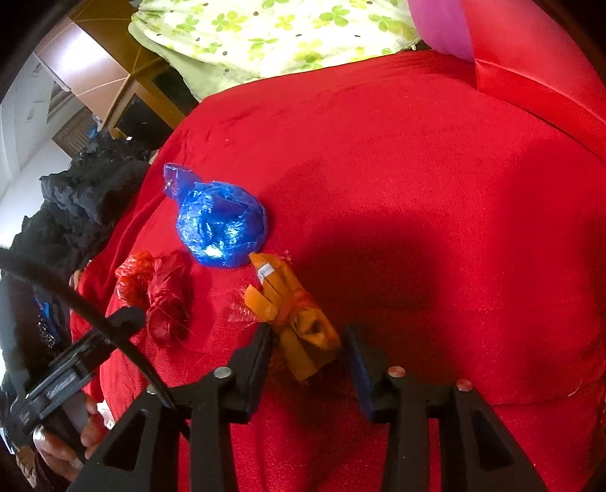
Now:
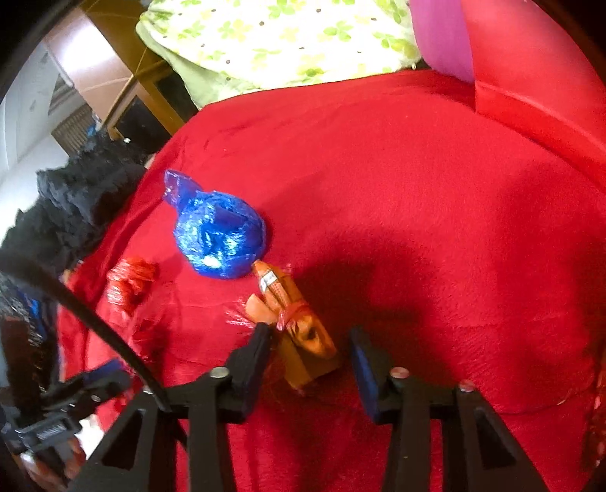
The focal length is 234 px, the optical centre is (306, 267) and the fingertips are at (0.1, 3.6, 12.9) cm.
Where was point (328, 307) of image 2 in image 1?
[331, 296]
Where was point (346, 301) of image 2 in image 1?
[348, 288]
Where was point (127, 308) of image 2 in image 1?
[135, 303]
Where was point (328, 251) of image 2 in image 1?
[329, 237]
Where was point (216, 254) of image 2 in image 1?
[218, 244]
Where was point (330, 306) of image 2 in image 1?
[333, 295]
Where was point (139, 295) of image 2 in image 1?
[146, 289]
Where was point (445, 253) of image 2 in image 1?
[450, 236]
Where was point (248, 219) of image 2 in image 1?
[248, 206]
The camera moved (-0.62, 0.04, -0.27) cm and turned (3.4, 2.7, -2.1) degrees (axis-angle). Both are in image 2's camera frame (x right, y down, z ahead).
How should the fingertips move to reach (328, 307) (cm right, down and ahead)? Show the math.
Same point in image 1: (331, 296)
Lens distortion: small
Without the rotation = (331, 296) rotated by (-3.4, -2.7, 2.1) degrees = (319, 311)
Shift in x = 319 − 328 = -9 px, too small to triangulate
Depth ≈ 13.7 cm
Right of the camera = (x − centre x) × depth ÷ focal length = (328 − 306) × 13.7 ÷ 234 = 1.3 cm
Down from the camera = (y − centre y) × depth ÷ focal length = (307 − 267) × 13.7 ÷ 234 = 2.3 cm
Offset = (right, down, depth) − fingertips = (1.3, 2.3, 13.7) − (0.1, 3.6, 12.9) = (1.2, -1.3, 0.8) cm
Between the fingers? maybe
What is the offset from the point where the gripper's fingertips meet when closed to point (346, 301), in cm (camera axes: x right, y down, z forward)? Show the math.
Same point in image 1: (348, 288)
Lens distortion: small
Without the rotation = (348, 288) rotated by (-3.4, -2.7, 2.1) degrees = (336, 303)
Shift in x = 336 − 346 = -10 px
Pixels from centre = 336 − 306 = 30 px
Depth = (focal length × move right − pixels from centre × move ahead) ÷ shift = (234 × (-0.62) − 30 × (-0.27)) ÷ (-10) = (-145.08 − (-8.1)) ÷ (-10) = -136.98 ÷ (-10) = 13.7 cm
Right of the camera = (x − centre x) × depth ÷ focal length = (346 − 306) × 13.7 ÷ 234 = 2.3 cm
Down from the camera = (y − centre y) × depth ÷ focal length = (301 − 267) × 13.7 ÷ 234 = 2.0 cm
Offset = (right, down, depth) − fingertips = (2.3, 2.0, 13.7) − (0.1, 3.6, 12.9) = (2.2, -1.6, 0.8) cm
Between the fingers? maybe
